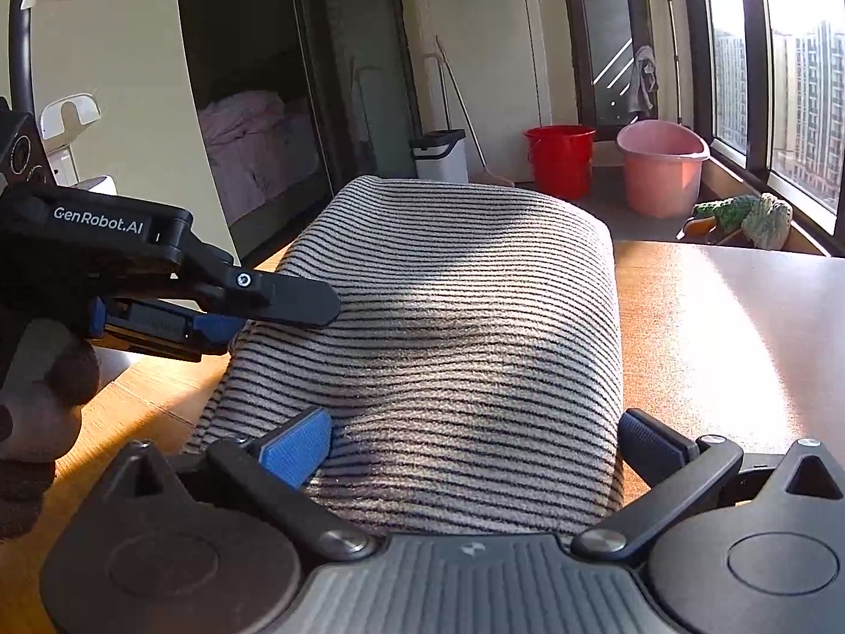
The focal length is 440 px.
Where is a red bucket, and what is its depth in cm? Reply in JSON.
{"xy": [559, 158], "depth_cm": 195.4}
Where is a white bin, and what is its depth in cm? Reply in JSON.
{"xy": [441, 154], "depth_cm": 178.1}
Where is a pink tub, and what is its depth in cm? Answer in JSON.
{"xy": [663, 173], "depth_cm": 164.3}
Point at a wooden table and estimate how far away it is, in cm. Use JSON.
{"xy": [792, 351], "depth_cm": 20.2}
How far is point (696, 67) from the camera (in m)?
1.835
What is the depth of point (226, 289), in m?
0.129
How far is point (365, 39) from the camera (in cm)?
184.0
